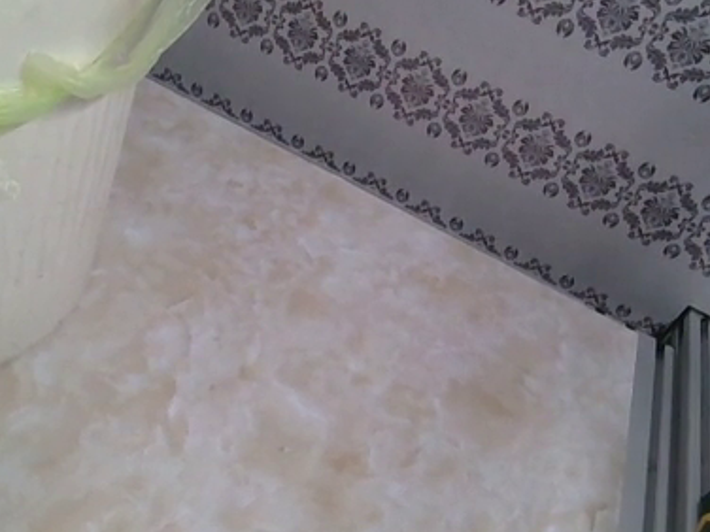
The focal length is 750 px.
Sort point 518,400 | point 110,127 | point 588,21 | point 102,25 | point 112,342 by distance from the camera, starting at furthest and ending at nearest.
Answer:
point 588,21 > point 518,400 > point 112,342 > point 110,127 > point 102,25

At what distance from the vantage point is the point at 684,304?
2.288ft

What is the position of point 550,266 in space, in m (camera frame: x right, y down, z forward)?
(0.187, 0.001, 0.726)

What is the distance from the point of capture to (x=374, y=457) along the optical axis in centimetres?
45.5

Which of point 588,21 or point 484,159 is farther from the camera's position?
point 484,159

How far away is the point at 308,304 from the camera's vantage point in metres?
0.534

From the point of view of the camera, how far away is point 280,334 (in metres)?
0.502

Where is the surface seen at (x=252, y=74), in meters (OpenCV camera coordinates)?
(-0.102, -0.189, 0.731)

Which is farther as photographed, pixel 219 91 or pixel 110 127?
pixel 219 91

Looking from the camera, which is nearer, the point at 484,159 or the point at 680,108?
the point at 680,108

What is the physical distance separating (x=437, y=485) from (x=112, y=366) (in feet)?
0.687

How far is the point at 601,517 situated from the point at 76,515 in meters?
0.321

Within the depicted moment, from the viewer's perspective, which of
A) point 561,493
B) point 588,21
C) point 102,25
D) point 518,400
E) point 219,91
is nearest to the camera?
point 102,25

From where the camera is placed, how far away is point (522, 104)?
25.73 inches

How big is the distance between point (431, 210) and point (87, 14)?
495mm

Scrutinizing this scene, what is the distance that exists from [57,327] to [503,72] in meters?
0.420

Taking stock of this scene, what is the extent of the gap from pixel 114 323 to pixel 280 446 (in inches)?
5.15

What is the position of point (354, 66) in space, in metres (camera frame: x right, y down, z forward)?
(-0.001, -0.184, 0.690)

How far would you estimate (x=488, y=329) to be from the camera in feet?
1.909

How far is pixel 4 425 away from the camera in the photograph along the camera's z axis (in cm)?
38.6

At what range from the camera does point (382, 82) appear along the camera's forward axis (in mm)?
688

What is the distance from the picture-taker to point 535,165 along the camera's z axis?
678 millimetres

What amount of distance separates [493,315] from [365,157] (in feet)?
0.740
